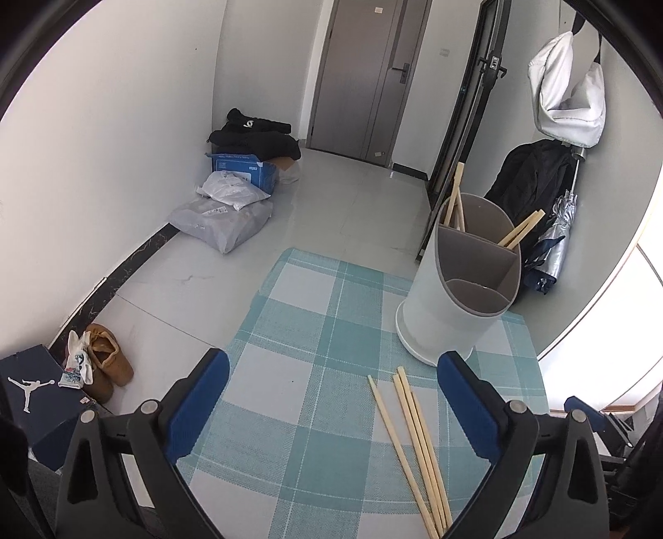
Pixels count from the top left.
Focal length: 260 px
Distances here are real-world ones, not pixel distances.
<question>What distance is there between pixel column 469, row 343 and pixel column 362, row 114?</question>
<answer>2395mm</answer>
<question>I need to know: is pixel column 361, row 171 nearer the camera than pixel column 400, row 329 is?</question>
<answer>no</answer>
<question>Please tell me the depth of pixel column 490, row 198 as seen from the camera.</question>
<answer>579mm</answer>
